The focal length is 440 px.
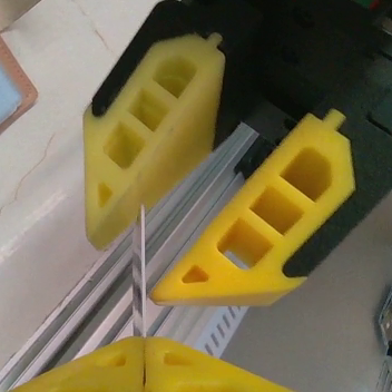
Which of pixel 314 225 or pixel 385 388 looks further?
pixel 385 388

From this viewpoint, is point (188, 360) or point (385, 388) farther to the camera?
point (385, 388)

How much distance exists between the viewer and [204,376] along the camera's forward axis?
0.073 metres

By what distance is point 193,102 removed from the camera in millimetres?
119

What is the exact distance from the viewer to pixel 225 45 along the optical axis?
0.392ft

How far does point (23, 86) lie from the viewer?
232mm

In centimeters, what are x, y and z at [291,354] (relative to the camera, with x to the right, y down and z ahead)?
(10.5, 17.7, 50.3)

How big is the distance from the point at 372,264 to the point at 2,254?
0.614 m

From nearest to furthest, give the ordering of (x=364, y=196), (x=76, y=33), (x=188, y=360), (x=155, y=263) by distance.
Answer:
1. (x=188, y=360)
2. (x=364, y=196)
3. (x=76, y=33)
4. (x=155, y=263)

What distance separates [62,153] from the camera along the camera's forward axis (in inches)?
10.43

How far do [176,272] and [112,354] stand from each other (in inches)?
1.39

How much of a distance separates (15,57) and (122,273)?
15.8 cm

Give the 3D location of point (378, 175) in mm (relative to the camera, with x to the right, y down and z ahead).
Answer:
(42, -5, 107)

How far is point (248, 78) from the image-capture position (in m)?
0.146

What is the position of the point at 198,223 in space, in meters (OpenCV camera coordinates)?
(0.001, 0.023, 0.373)

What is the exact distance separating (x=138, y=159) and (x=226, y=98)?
38mm

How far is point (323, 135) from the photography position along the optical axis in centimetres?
11.1

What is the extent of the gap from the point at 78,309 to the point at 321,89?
209mm

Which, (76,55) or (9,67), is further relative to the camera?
(76,55)

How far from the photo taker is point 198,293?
11.2cm

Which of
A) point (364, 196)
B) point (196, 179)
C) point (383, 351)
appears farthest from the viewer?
point (383, 351)

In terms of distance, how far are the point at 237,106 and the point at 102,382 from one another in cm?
11.0

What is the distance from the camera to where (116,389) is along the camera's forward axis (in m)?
0.069
